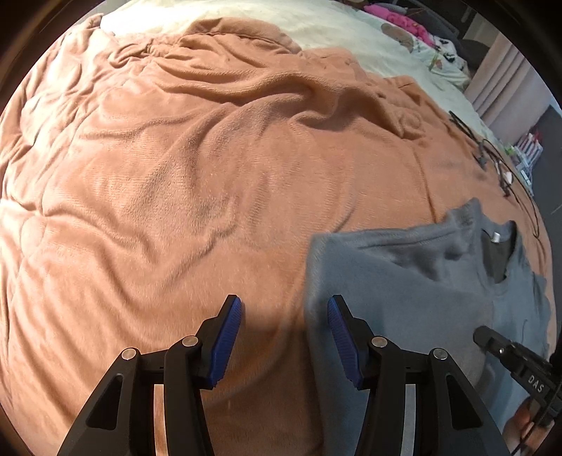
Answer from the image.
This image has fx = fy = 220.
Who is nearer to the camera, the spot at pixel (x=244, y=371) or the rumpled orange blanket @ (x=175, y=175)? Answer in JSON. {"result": "spot at pixel (x=244, y=371)"}
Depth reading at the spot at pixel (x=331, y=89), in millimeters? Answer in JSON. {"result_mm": 144}
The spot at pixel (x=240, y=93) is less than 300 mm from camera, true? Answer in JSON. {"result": true}
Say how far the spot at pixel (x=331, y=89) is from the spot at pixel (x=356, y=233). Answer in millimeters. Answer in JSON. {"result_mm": 123}
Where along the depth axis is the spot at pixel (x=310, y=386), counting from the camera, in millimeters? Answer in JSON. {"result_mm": 106}
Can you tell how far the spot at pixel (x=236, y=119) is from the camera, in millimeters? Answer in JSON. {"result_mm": 147}
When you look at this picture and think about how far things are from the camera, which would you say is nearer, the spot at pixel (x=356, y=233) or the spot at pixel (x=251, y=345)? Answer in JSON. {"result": "spot at pixel (x=251, y=345)"}
